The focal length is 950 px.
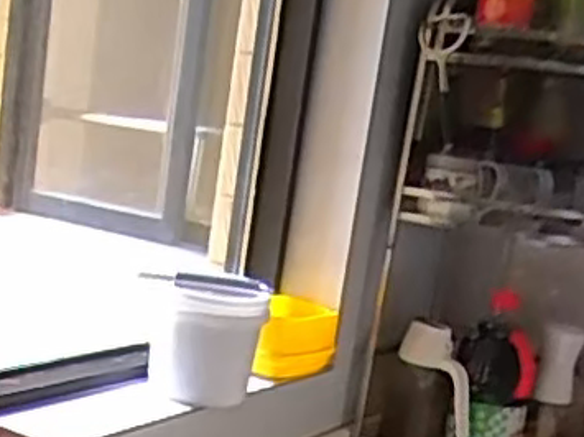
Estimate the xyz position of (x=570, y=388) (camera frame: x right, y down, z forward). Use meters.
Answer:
(0.371, 0.233, 1.339)

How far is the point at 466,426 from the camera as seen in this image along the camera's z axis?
4.169 feet

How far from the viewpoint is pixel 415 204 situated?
4.201 ft

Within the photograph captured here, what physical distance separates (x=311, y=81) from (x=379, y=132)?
0.856 ft

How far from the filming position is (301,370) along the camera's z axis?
1197mm

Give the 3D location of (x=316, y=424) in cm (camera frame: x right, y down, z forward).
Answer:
(3.1, 27.3, 125.8)

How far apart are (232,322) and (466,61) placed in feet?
1.581

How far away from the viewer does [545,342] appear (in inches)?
52.31

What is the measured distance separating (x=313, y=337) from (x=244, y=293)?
0.565 ft

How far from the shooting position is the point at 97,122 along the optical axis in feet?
8.486

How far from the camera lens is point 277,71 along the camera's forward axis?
142.7 centimetres

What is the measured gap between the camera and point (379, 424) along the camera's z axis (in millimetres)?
1360

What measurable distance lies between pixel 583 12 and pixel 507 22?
0.086 meters

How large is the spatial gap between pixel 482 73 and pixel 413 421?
47.0cm

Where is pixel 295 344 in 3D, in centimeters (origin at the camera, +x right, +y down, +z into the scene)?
(0.3, 15.4, 116.3)

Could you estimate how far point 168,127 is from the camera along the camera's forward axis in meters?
2.542

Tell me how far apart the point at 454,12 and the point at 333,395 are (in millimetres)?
512

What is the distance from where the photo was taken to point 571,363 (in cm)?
133.5
